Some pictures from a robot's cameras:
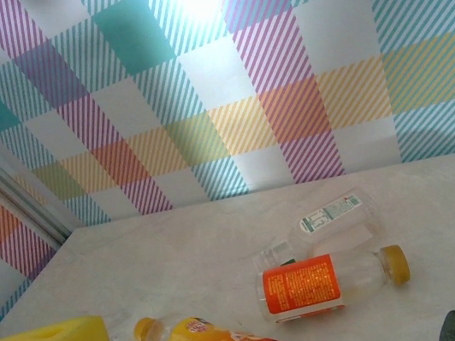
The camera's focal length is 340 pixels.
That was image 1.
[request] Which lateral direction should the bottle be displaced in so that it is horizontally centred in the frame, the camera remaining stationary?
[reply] left
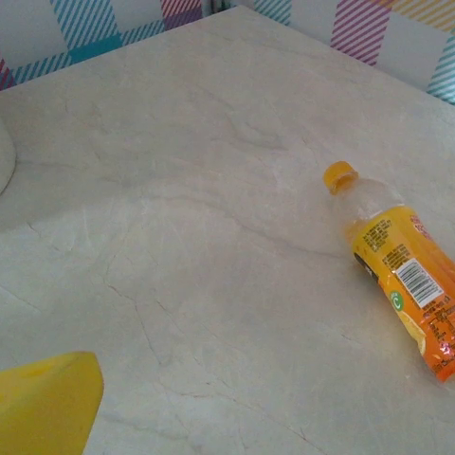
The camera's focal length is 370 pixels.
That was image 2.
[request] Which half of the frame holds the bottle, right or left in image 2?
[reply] right
